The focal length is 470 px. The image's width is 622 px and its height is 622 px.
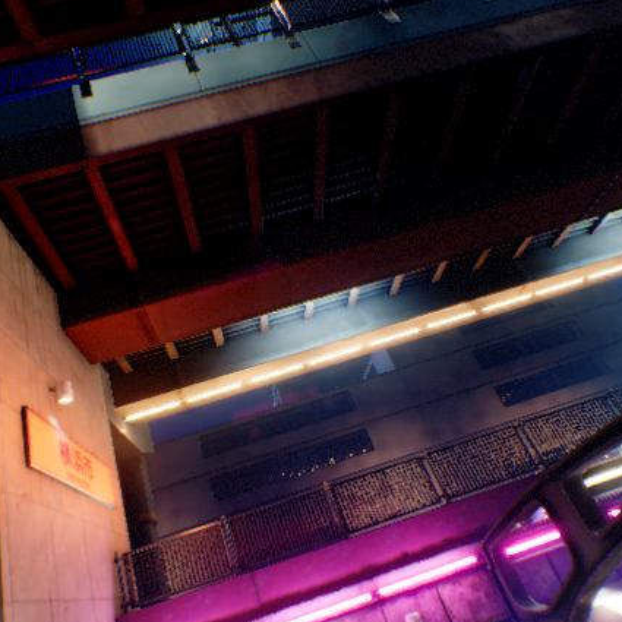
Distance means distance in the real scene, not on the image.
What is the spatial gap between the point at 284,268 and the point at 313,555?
708 cm

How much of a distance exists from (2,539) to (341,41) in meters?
12.3

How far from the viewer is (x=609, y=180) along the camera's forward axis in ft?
50.1

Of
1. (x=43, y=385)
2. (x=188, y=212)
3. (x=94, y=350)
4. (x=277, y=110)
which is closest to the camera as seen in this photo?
(x=43, y=385)

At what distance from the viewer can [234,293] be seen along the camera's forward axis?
504 inches

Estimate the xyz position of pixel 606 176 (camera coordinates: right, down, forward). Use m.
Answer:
(8.33, -3.75, 14.99)

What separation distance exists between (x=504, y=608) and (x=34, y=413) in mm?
9819

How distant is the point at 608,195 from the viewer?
16.0 metres

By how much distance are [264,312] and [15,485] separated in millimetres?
8684

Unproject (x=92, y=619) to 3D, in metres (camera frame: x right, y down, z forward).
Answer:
(-3.95, 5.61, 7.63)

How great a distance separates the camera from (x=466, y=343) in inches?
1437

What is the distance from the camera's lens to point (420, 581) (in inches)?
368

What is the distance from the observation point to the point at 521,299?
20.5m

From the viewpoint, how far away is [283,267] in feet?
41.6

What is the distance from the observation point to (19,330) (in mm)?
8531

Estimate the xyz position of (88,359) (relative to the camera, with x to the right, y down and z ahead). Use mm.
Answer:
(-6428, 1405, 12735)

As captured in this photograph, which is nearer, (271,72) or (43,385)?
(43,385)

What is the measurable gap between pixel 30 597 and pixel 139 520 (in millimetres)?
13438

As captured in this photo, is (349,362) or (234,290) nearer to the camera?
(234,290)

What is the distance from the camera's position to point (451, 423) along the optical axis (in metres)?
33.0

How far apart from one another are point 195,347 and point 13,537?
37.5 feet

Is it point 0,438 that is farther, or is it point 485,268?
point 485,268

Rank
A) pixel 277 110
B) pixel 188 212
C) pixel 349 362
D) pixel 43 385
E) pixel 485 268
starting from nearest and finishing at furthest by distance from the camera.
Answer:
1. pixel 43 385
2. pixel 277 110
3. pixel 188 212
4. pixel 485 268
5. pixel 349 362
